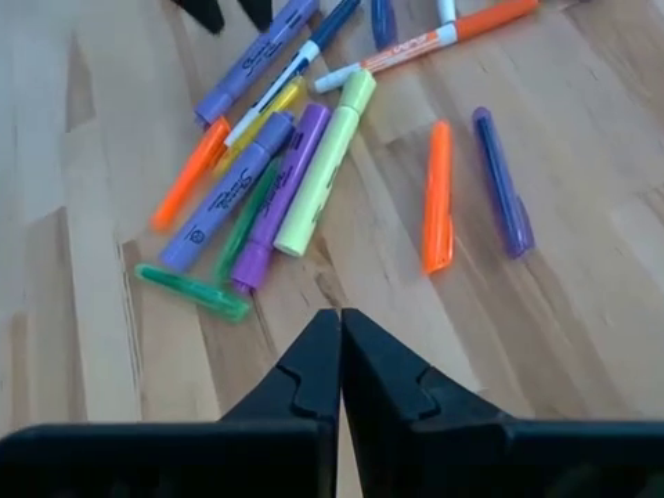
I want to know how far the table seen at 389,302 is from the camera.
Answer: 23.7 cm.
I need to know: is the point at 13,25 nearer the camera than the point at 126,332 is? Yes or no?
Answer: No.
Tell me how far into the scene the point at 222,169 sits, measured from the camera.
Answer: 28.9 cm.
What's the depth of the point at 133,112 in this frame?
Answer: 33.9 cm.
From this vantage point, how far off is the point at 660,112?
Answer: 23.2 cm.
